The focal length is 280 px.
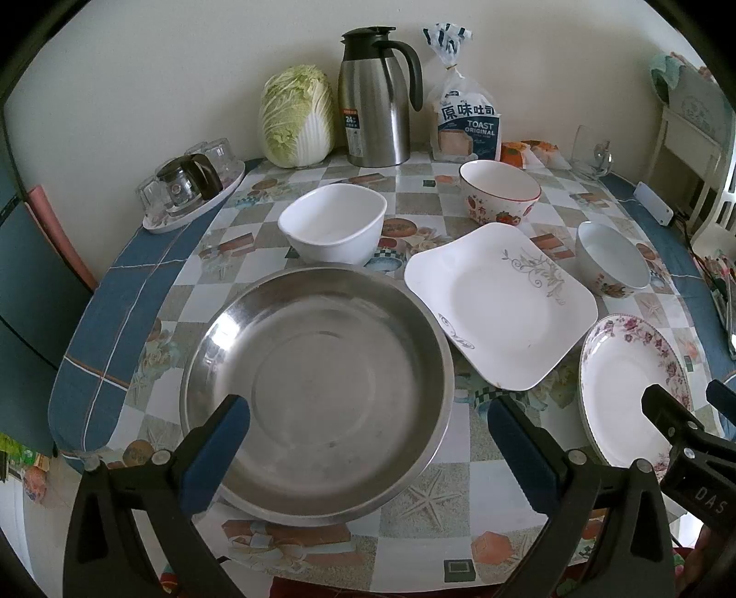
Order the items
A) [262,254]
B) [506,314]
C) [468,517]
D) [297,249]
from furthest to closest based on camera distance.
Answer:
[262,254] > [297,249] > [506,314] > [468,517]

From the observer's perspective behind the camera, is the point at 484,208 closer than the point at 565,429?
No

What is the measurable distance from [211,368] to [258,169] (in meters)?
0.479

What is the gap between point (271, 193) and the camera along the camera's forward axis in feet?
1.472

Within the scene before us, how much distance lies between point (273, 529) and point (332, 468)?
0.237 feet

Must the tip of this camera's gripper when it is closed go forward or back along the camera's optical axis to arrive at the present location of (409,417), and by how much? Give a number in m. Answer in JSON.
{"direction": "forward", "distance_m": 0.081}

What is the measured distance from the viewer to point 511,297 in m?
0.264

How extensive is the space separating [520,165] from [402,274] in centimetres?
37.2

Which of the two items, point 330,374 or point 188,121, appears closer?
point 330,374

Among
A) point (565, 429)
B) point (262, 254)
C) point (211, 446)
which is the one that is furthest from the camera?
point (262, 254)

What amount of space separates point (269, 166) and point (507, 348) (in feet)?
1.897

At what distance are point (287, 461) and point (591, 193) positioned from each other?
66.0 cm

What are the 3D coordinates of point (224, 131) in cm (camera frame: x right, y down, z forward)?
(-34.3, -44.5, 50.8)

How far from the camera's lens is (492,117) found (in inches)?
14.12

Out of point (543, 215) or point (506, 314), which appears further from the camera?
point (543, 215)

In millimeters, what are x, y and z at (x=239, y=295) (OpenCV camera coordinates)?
(-129, -21, 265)

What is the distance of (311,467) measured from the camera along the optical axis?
195 mm

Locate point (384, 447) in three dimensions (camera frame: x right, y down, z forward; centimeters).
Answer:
(1.4, 10.1, 20.1)

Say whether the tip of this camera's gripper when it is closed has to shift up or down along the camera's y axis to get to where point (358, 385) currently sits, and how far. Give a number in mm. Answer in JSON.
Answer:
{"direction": "down", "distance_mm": 24}

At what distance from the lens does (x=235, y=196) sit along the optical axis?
1.514ft

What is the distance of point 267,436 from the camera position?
21.2 cm

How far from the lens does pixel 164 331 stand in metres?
0.291

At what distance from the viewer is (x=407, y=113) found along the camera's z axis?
1.362 ft

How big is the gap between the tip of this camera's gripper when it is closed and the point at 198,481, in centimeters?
8.6

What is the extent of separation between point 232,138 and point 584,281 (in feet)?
2.461

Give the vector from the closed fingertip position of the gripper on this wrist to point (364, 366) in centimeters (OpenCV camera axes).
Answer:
(-0.2, 1.0, 11.3)

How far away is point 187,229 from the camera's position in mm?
424
